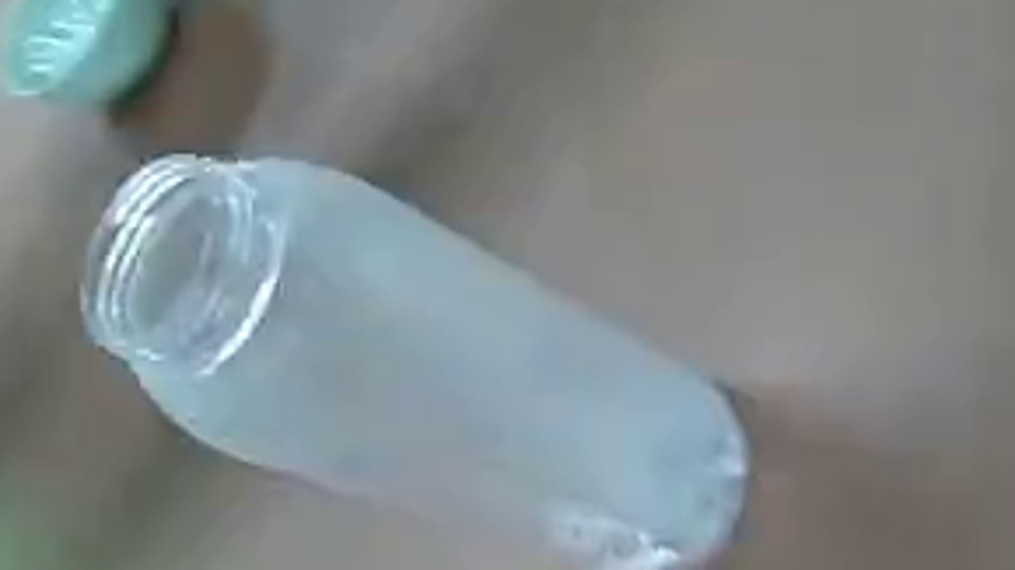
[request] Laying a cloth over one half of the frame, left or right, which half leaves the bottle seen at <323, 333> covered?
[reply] left
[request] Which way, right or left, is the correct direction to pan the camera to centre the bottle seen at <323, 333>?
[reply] left
